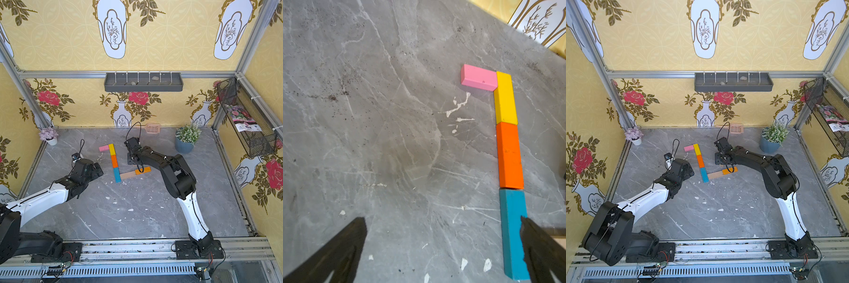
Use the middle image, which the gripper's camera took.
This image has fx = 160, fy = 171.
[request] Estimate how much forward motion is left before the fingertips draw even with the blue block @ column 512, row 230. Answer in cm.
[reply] about 6.0 centimeters
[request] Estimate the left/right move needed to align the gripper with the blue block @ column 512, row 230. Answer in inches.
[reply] right by 3.4 inches
